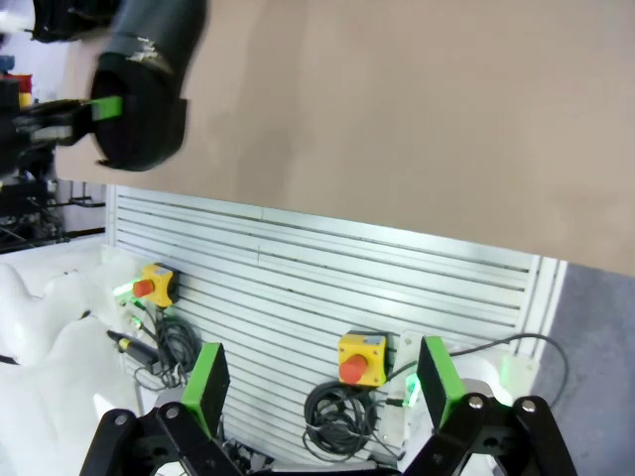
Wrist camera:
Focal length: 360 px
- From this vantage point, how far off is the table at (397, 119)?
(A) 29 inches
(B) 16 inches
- B
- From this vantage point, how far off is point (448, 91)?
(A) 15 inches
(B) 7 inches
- A
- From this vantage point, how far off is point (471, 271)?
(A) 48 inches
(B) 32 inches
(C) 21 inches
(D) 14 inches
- C
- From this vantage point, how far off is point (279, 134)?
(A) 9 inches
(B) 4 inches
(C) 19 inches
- C
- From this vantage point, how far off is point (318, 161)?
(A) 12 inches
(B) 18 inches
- B
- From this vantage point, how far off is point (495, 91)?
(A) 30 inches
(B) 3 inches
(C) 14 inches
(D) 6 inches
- C
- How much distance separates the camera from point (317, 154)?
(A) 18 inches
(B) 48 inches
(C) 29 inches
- A
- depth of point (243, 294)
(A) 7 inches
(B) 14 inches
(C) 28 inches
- C
